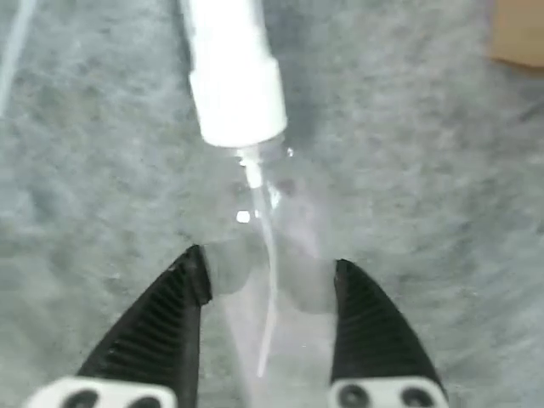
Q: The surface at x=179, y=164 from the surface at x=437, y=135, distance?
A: The straight-line distance between the surface at x=179, y=164 and the surface at x=437, y=135 is 3.5 inches.
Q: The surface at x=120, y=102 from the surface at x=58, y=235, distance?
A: The straight-line distance between the surface at x=120, y=102 and the surface at x=58, y=235 is 2.3 inches.
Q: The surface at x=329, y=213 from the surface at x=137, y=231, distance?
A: The straight-line distance between the surface at x=329, y=213 and the surface at x=137, y=231 is 2.9 inches.
